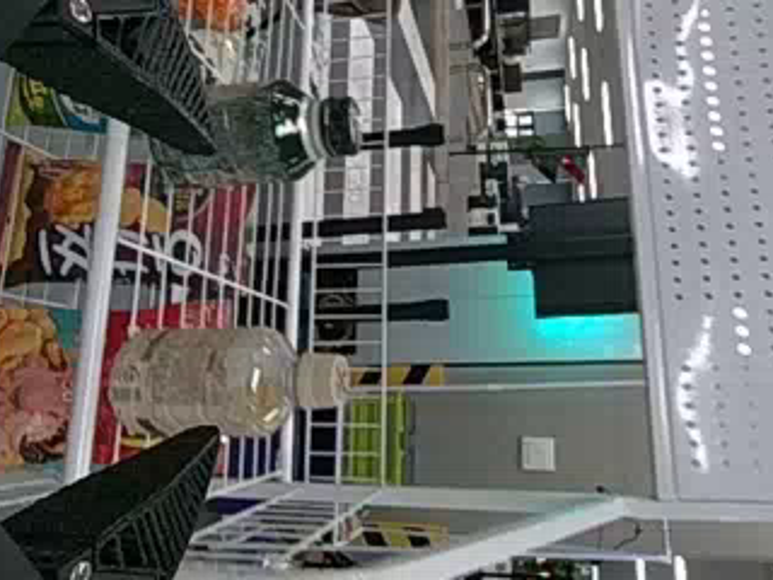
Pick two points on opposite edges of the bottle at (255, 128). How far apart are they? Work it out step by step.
True size: about 6.0 cm
Endpoints: (252, 85), (259, 179)
Apparent size = sqrt((259 - 252)^2 + (179 - 85)^2) = 94 px
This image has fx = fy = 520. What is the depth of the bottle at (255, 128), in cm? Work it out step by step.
Distance from the camera = focal length * true size / apparent size = 520 * 6.0 / 94 = 33.2 cm
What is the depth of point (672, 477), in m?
0.439
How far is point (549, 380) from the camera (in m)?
2.014
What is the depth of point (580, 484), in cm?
187.0
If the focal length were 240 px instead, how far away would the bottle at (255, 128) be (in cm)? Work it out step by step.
Distance from the camera = focal length * true size / apparent size = 240 * 6.0 / 94 = 15.3 cm
